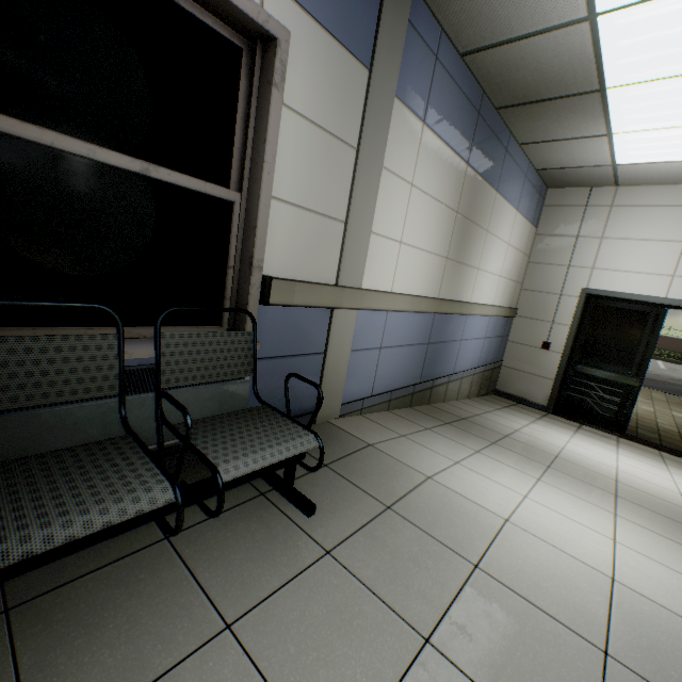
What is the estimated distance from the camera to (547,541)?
73.4 inches

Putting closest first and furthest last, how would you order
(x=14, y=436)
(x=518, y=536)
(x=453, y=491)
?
(x=14, y=436) → (x=518, y=536) → (x=453, y=491)

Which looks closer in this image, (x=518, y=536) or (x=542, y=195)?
(x=518, y=536)

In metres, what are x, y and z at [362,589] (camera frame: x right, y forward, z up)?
(0.09, 1.39, -1.01)

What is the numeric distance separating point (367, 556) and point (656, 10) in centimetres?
385

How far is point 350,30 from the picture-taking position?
213cm

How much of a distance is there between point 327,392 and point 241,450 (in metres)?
1.45

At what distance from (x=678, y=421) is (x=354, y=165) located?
8765 mm

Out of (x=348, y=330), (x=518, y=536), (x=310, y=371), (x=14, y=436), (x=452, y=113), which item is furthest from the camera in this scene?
(x=452, y=113)

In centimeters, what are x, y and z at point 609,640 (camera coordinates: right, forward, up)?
(106, 135, -119)

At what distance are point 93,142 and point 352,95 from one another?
1593mm

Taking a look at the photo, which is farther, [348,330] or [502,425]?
[502,425]

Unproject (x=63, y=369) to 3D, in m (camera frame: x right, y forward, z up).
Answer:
(-1.05, 1.29, -0.11)

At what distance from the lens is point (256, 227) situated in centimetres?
197

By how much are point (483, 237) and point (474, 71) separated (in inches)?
72.2

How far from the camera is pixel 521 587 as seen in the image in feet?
5.03

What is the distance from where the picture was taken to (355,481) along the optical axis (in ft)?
6.95

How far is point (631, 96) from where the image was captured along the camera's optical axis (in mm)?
3205

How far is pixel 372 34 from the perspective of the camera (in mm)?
2270

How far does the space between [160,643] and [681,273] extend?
7.10 meters

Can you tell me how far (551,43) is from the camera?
272 cm

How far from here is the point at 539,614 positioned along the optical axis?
142 centimetres

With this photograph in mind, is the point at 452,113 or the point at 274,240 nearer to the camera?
the point at 274,240
